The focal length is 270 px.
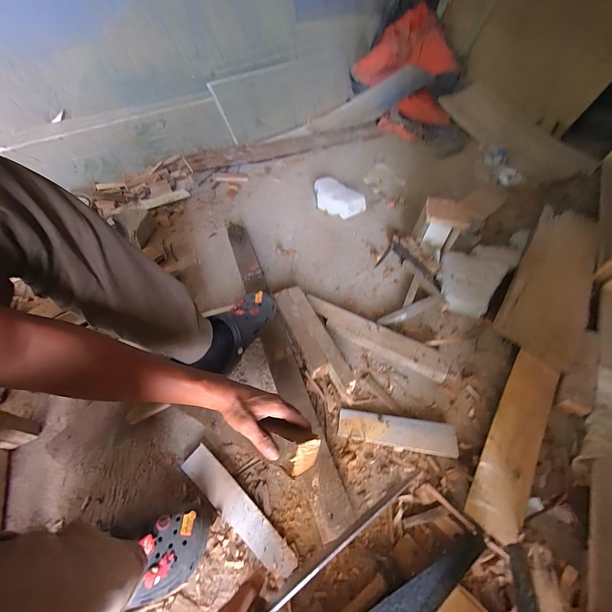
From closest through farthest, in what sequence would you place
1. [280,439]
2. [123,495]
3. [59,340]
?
[59,340] → [280,439] → [123,495]

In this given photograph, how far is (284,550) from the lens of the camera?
46.5cm

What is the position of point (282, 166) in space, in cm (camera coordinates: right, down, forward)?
(-11.1, -65.9, 129.8)

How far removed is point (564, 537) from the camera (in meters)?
0.49

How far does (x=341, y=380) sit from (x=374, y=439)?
0.14 meters

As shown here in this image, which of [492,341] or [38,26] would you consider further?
[38,26]

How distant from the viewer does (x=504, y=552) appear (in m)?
0.48

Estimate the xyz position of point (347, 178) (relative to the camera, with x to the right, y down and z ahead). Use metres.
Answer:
(0.199, -0.610, 1.313)

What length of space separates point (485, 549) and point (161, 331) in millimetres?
679

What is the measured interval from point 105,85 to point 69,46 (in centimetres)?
14.0

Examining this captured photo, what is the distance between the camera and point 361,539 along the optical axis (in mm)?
487

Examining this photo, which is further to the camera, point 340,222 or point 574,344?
point 340,222

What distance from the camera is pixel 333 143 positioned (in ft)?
4.59

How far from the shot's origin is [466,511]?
496 millimetres

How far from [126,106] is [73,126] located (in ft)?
0.74

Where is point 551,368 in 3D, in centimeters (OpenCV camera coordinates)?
(58.7, 14.8, 65.6)

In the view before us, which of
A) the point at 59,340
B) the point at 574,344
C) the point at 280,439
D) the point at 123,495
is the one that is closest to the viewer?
the point at 59,340

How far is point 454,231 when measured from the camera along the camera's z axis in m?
0.85

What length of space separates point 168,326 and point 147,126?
3.789 feet

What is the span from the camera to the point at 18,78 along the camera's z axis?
964mm

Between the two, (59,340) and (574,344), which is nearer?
(59,340)

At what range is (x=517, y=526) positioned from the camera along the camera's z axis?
499 millimetres

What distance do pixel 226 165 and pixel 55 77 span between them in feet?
2.15
